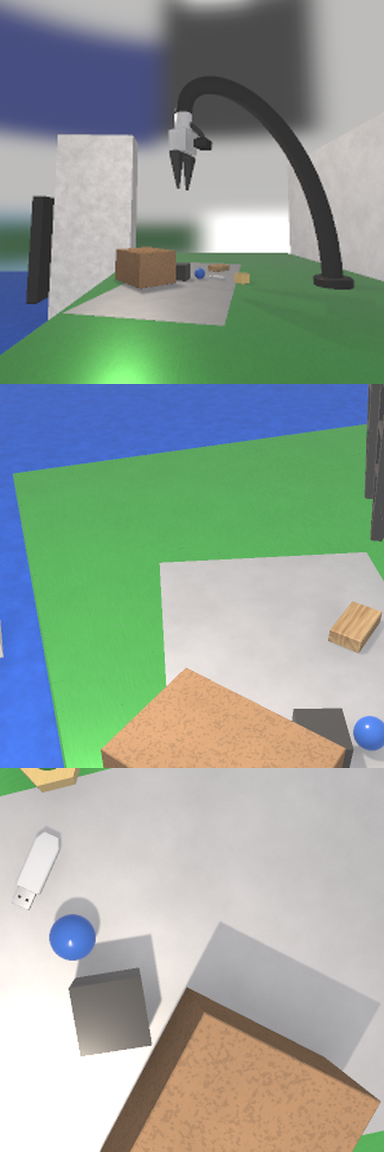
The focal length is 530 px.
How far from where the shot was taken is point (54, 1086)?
35.0 centimetres

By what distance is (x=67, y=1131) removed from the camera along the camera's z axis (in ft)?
1.17

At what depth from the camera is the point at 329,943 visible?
0.36 metres

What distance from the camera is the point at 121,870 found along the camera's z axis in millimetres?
340

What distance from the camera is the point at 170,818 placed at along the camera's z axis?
1.117ft

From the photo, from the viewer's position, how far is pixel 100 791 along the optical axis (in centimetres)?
33.3

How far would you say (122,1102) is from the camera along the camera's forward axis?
0.36m

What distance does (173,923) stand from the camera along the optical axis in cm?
34.8

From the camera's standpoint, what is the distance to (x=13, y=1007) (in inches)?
13.43
